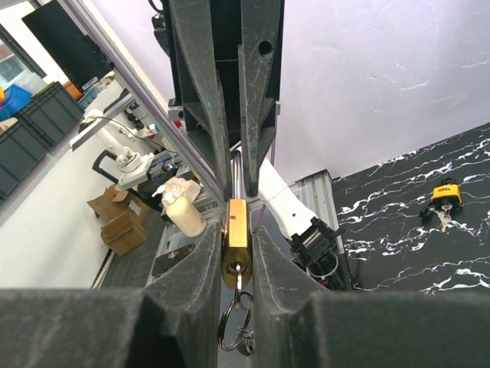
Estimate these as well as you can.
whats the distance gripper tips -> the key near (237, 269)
approximately 28 millimetres
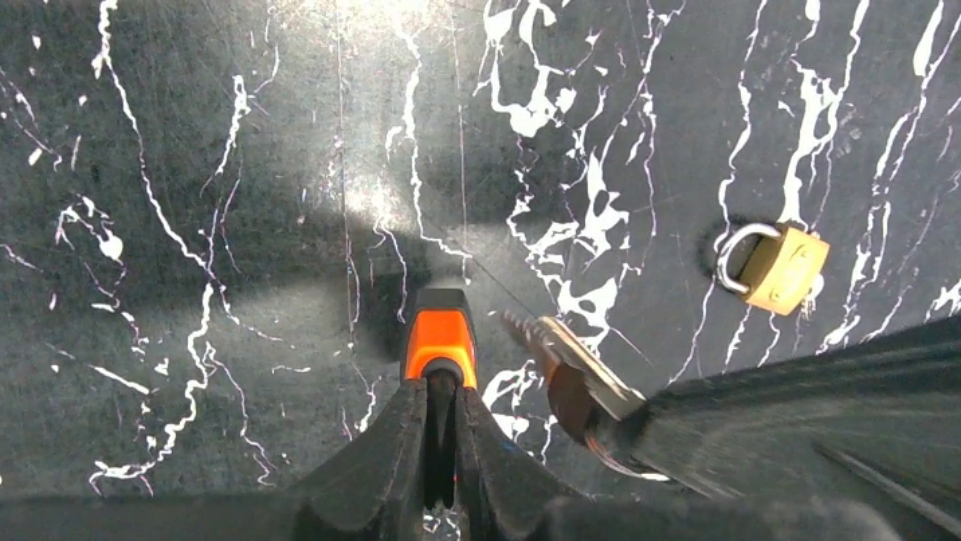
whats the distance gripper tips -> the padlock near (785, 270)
approximately 187 millimetres
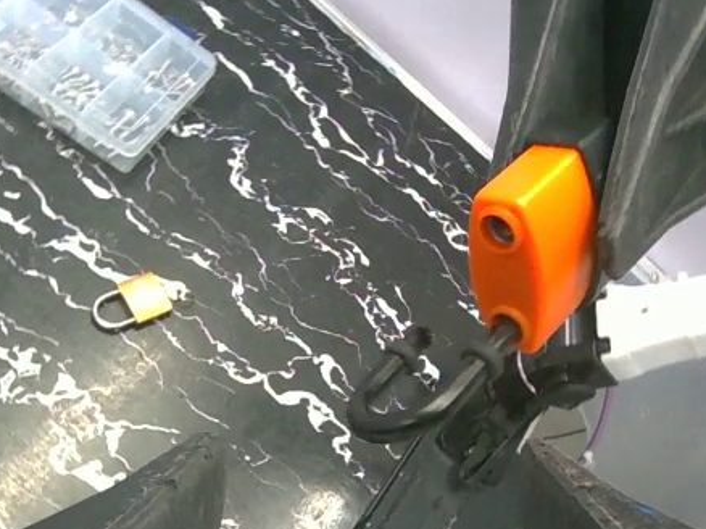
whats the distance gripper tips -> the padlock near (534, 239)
approximately 57 millimetres
